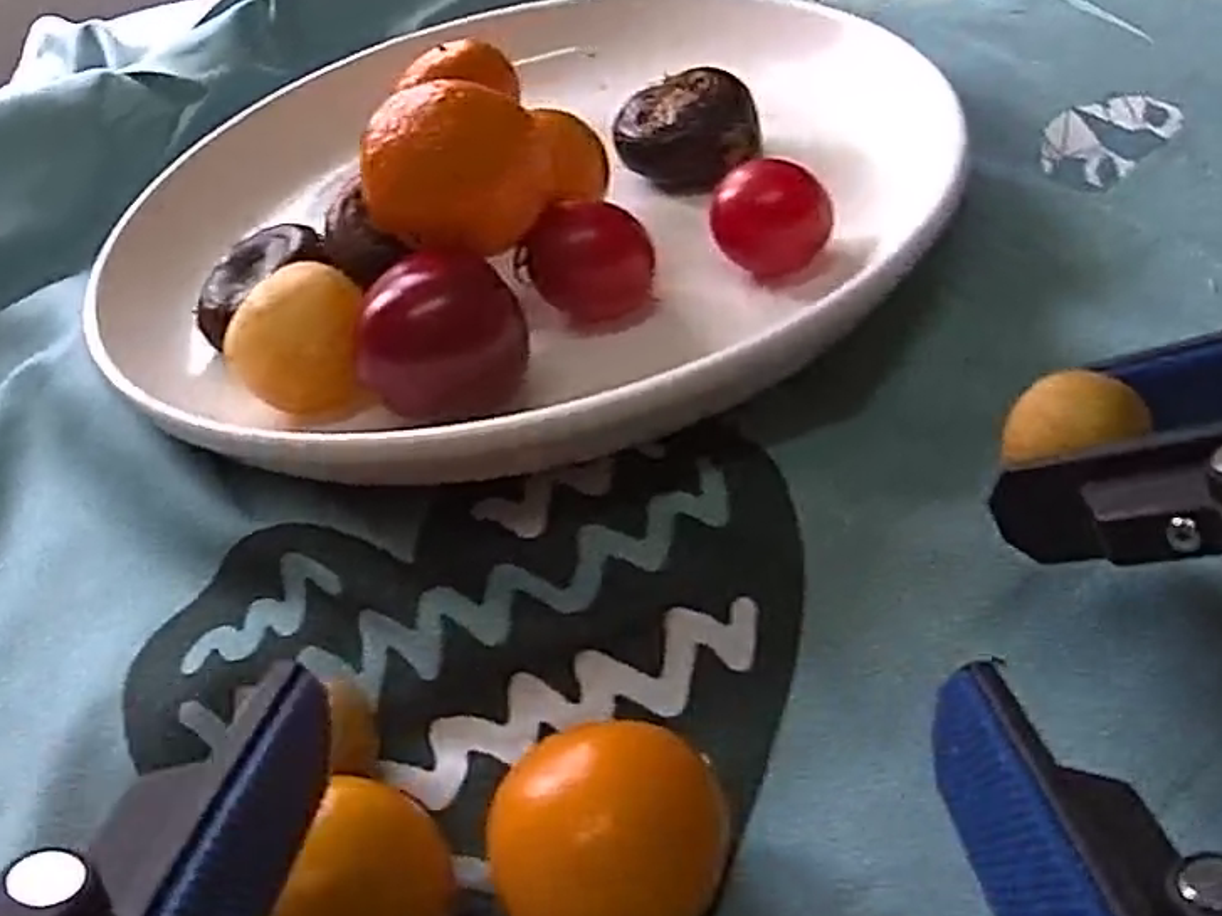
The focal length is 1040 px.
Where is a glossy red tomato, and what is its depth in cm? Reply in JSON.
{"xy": [437, 328], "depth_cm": 21.8}
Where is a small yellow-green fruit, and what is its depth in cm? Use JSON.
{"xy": [1071, 410], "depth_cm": 16.1}
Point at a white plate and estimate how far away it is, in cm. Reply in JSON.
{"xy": [858, 108], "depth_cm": 30.8}
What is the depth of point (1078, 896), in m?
0.07
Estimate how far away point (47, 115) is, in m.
0.37
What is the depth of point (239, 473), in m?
0.23
